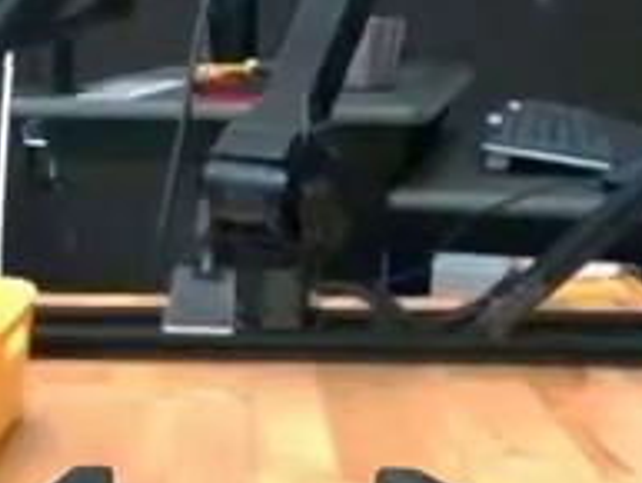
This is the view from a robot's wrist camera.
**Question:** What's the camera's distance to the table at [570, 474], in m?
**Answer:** 0.64 m

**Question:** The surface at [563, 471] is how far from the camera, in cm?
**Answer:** 64 cm

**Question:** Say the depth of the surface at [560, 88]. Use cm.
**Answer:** 342 cm

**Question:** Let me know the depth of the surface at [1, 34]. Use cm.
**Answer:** 47 cm

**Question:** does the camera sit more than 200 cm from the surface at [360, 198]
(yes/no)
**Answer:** no

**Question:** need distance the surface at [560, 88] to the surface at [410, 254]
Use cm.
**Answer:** 237 cm

